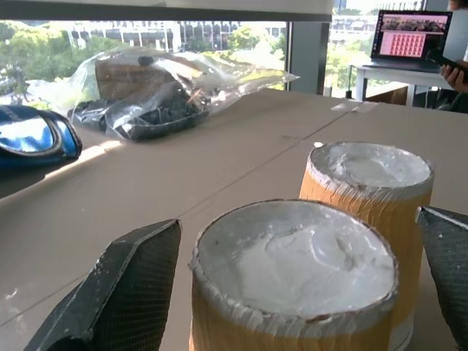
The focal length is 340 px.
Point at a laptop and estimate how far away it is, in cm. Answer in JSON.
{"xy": [406, 35], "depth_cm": 137.4}
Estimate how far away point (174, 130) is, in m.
0.435
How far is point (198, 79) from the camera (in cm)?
49.6
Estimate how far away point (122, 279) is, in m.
0.065
